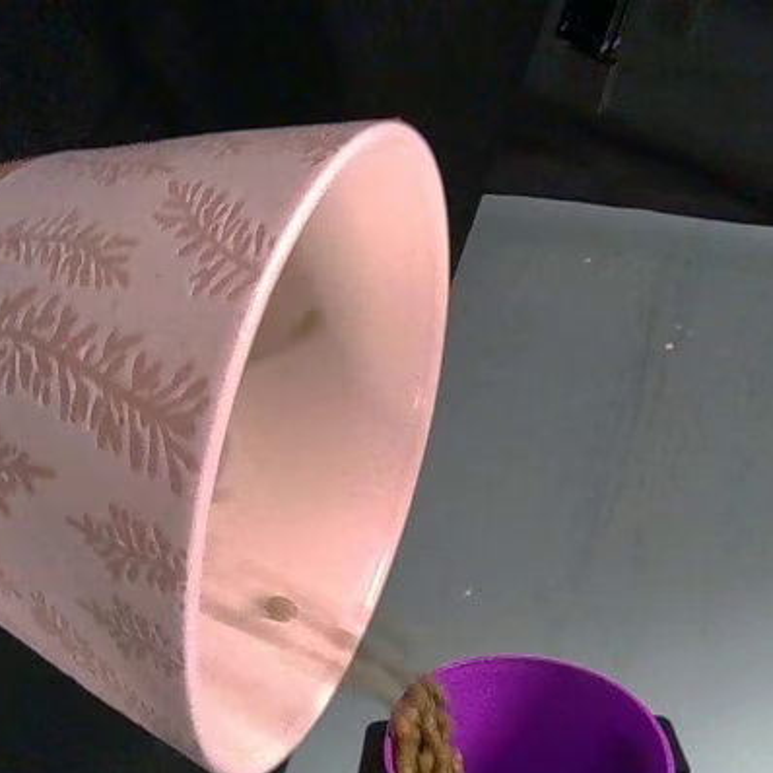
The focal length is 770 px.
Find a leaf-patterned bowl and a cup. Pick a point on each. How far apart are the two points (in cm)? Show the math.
Leaf-patterned bowl: pixel (148, 368), depth: about 10.6 cm
Cup: pixel (568, 758), depth: about 16.0 cm
Offset across the image: about 9.9 cm
Depth offset = 16.0 - 10.6 = 5.4 cm
Total distance = sqrt(offset across the image^2 + depth offset^2) = sqrt(9.9^2 + 5.4^2) = 11.3 cm
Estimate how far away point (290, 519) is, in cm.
21.5
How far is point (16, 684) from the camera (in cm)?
20.7
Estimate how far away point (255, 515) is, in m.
0.21
